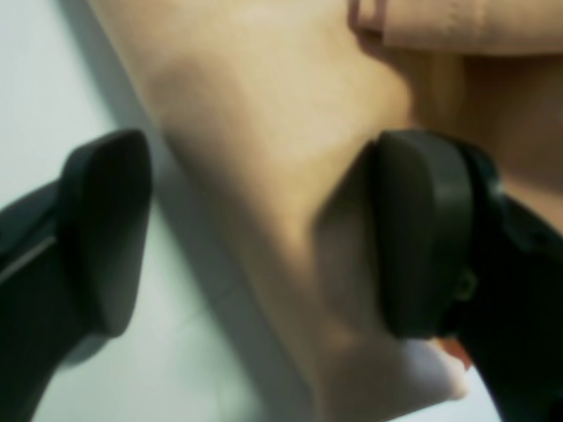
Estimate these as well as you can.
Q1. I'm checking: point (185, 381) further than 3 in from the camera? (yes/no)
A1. Yes.

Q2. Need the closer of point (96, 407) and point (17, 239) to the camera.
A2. point (17, 239)

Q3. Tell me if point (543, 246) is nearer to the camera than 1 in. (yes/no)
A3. No.

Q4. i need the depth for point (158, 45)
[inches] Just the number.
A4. 4

